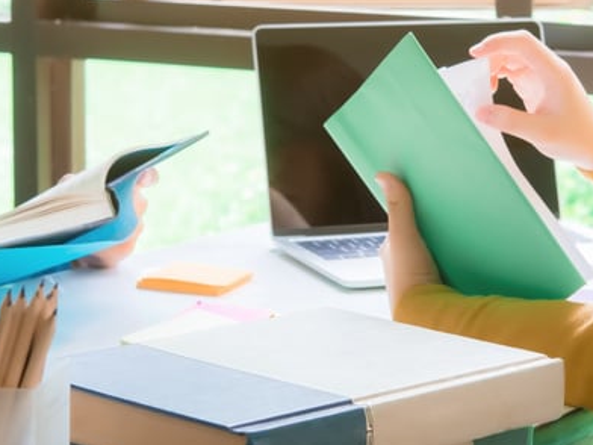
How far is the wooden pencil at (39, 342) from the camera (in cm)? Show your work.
Edge pixels: (44, 284), (28, 387)
Physical size parallel to the image plane: about 6.2 cm
Apparent size = sqrt((44 - 28)^2 + (387 - 284)^2) = 104 px
Focal length: about 1470 px
Distance = focal length * physical size / apparent size = 1470 * 6.2 / 104 = 87.6 cm
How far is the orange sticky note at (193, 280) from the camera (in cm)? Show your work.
Edge pixels: (141, 276), (246, 284)
Physical size parallel to the image plane: about 11.5 cm
Apparent size = sqrt((246 - 141)^2 + (284 - 276)^2) = 105 px
Distance = focal length * physical size / apparent size = 1470 * 11.5 / 105 = 161.0 cm
